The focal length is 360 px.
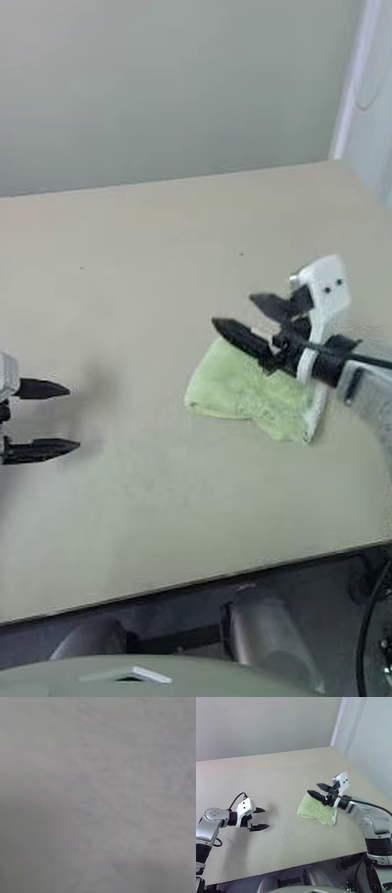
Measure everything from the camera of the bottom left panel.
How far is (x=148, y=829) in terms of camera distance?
6.21 inches

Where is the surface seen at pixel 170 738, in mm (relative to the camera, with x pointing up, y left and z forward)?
(28, -36, 189)

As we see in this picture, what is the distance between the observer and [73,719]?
0.195 m

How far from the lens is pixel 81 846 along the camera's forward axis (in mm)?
152

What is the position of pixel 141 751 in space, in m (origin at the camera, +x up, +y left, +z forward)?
(0.021, -0.021, 0.183)

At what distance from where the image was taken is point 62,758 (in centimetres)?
18.0

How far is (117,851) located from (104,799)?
0.089 ft

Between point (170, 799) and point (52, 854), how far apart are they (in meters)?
0.060

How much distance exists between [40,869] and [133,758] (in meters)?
0.073

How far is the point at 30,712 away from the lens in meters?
0.198

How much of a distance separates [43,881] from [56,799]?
0.041 metres

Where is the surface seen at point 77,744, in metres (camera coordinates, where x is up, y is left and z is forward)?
(0.025, 0.011, 0.186)

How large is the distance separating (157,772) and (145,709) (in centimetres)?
4.2

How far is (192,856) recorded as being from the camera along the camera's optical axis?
151 millimetres

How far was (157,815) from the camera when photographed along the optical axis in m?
0.162

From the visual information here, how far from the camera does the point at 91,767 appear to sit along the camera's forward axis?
0.581 feet

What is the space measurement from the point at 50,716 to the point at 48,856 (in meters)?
0.083

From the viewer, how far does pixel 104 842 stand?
0.502 feet
